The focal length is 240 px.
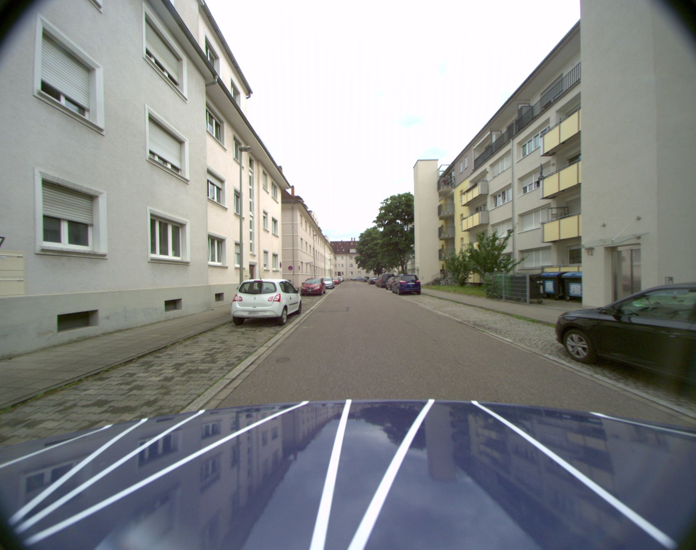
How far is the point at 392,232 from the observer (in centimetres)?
4332

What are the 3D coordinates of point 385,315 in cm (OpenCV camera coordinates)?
(150, 154, 1001)

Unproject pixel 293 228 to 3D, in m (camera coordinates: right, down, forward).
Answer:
(-6.64, -5.86, 29.04)

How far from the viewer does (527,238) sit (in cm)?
1782

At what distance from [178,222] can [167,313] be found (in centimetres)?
323

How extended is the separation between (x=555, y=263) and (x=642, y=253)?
901 centimetres

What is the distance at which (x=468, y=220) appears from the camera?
25116mm

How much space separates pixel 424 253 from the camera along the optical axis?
31.2 m

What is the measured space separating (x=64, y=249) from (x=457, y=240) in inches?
1226

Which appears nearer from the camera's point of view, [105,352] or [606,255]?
[105,352]

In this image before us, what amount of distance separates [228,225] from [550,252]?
20067mm

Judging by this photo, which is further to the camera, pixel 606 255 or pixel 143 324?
pixel 606 255

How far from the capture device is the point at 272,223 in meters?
20.3

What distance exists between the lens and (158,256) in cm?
833

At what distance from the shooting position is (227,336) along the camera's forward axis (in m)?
6.96

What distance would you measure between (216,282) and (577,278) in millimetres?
16915

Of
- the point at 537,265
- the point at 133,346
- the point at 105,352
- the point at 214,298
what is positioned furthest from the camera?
the point at 537,265

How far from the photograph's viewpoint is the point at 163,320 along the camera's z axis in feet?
25.8

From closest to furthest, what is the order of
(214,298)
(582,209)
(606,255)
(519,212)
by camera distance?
1. (606,255)
2. (582,209)
3. (214,298)
4. (519,212)

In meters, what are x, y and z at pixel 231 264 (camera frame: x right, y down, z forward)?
(-6.42, -0.74, 13.35)

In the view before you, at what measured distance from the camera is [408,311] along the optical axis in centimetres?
1115

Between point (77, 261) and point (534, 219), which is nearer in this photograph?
point (77, 261)

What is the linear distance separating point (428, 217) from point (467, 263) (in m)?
11.1
